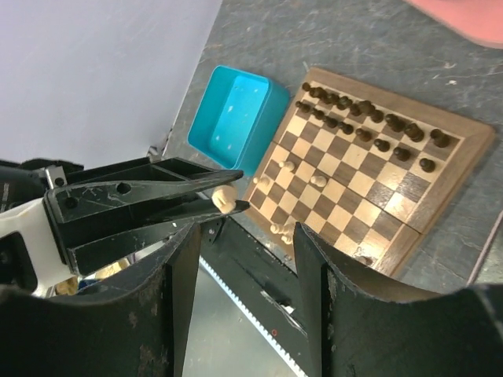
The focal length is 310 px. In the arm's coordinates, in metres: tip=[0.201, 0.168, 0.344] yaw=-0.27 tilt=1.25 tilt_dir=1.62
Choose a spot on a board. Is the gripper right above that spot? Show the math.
Board: at (378, 206)
Going straight down, the gripper lands at: (425, 246)
Offset right in the picture ~ -0.044 m
Offset up in the picture ~ 0.055 m
Picture right, in the arm's axes = (cos(yaw), sin(yaw)) = (cos(-0.27), sin(-0.27)) = (0.964, -0.267)
Picture up, in the arm's axes = (-sin(yaw), cos(yaw)) = (0.267, 0.964)
Move = offset right * picture right + offset up * picture up = -0.044 * (0.964, -0.267) + 0.055 * (0.267, 0.964) = (-0.028, 0.065) m
Goal = tip + move = (0.201, 0.168) + (-0.028, 0.065) = (0.173, 0.233) m
Distance to move = sqrt((-0.028)**2 + 0.065**2) = 0.071 m
Lined up (within 0.02 m)? 0.071 >= 0.02, so no
